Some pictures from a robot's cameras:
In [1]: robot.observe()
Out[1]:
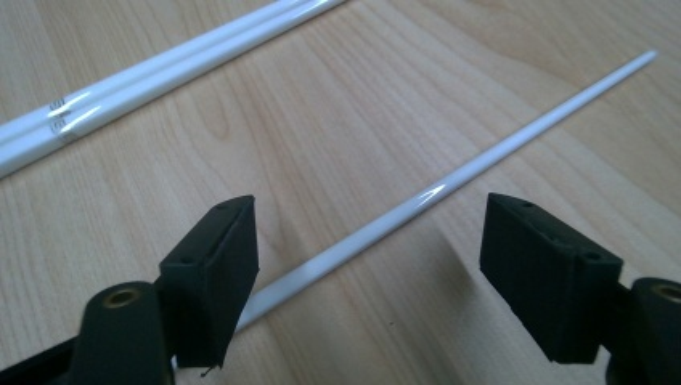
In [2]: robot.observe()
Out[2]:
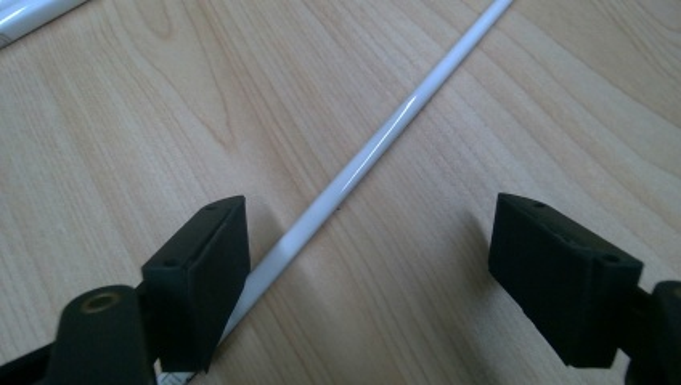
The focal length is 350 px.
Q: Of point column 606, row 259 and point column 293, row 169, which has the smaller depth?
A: Point column 606, row 259
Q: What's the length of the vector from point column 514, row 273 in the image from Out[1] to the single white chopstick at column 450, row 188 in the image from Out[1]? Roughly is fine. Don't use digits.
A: Five centimetres
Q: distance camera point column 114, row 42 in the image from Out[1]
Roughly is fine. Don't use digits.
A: Fourteen centimetres
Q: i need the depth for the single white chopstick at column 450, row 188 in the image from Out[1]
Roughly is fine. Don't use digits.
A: Twelve centimetres
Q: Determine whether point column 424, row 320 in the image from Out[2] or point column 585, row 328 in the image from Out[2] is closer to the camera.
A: Point column 585, row 328 in the image from Out[2]
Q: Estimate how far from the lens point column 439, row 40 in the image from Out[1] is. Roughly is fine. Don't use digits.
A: Fourteen centimetres
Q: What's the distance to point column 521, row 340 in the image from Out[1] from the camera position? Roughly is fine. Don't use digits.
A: Ten centimetres
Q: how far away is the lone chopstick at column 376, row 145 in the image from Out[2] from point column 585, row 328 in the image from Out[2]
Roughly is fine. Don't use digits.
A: Seven centimetres
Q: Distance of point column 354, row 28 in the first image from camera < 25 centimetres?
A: Yep
